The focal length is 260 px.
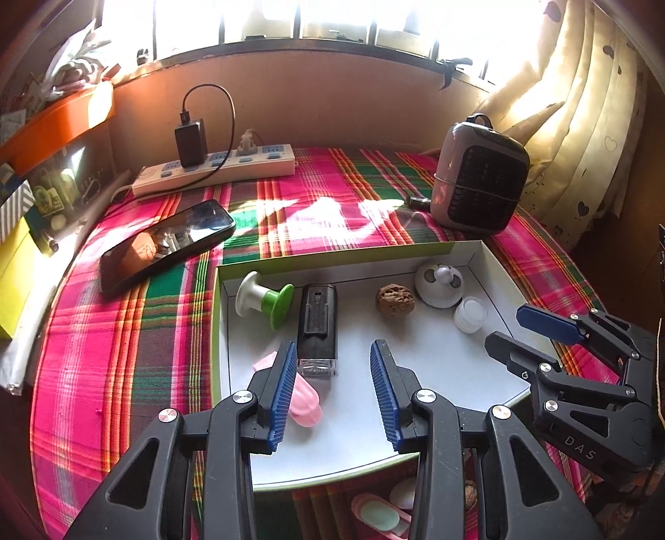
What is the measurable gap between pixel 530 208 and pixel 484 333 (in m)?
0.607

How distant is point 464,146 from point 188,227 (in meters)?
0.297

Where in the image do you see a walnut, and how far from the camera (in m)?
(395,300), 0.176 m

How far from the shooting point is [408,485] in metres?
0.102

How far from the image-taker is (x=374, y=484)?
0.116m

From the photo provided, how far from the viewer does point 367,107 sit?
41.1 centimetres

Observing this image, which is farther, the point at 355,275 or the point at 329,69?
the point at 329,69

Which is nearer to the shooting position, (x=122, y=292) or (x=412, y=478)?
(x=412, y=478)

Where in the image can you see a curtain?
(582, 125)

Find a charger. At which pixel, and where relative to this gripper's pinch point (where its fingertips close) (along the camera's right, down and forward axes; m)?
(216, 170), offset (-0.158, -0.187, 0.171)

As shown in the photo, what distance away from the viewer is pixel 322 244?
24.2 cm

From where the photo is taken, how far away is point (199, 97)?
0.333 m

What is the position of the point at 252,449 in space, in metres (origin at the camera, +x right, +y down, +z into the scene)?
(-0.025, 0.052, 0.065)

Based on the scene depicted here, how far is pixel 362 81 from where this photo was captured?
1.212 ft

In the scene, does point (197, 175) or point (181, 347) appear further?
point (197, 175)

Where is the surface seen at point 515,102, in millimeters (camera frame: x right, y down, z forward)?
(382, -376, 329)

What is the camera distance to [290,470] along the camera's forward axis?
117mm

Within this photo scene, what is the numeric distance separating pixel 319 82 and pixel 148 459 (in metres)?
0.524

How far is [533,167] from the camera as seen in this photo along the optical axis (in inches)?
16.80

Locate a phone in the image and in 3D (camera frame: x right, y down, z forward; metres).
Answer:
[166, 241], at (-0.167, -0.041, 0.218)

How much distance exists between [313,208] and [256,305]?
15.8 cm
